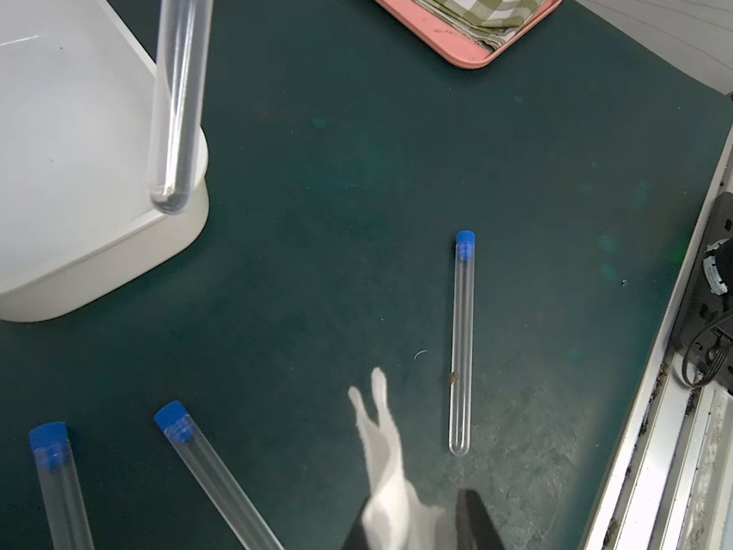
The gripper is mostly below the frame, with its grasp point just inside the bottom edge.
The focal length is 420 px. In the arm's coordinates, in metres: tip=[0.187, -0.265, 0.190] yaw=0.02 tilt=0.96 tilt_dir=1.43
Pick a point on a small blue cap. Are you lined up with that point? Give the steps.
Small blue cap: at (175, 423)
Going straight down, the gripper lands at: (421, 521)
Gap right in the picture ≈ -0.107 m
Gap up in the picture ≈ 0.045 m
Picture right, in the arm's axes = (cos(yaw), sin(yaw)) = (cos(0.02), sin(0.02)) = (1.000, 0.020)
Picture up, in the arm's axes = (-sin(yaw), cos(yaw)) = (-0.020, 1.000)
Move = gap right × picture right + gap up × picture up = -0.107 × (1.000, 0.020) + 0.045 × (-0.020, 1.000) = (-0.108, 0.043) m
New position = tip + move = (0.187, -0.265) + (-0.108, 0.043) = (0.079, -0.222) m
Length of the move = √((-0.108)² + 0.043²) = 0.116 m
Lined up (within 0.02 m)? 0.116 ≥ 0.02, so no
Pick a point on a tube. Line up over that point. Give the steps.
Tube: at (50, 438)
Going straight down, the gripper lands at: (421, 521)
Gap right in the picture ≈ -0.167 m
Gap up in the picture ≈ 0.035 m
Picture right, in the arm's axes = (cos(yaw), sin(yaw)) = (cos(0.02), sin(0.02)) = (1.000, 0.020)
Picture up, in the arm's axes = (-sin(yaw), cos(yaw)) = (-0.020, 1.000)
Move = gap right × picture right + gap up × picture up = -0.167 × (1.000, 0.020) + 0.035 × (-0.020, 1.000) = (-0.168, 0.032) m
New position = tip + move = (0.187, -0.265) + (-0.168, 0.032) = (0.019, -0.233) m
Length of the move = √((-0.168)² + 0.032²) = 0.171 m
Lined up to begin with (within 0.02 m)? 0.171 ≥ 0.02, so no
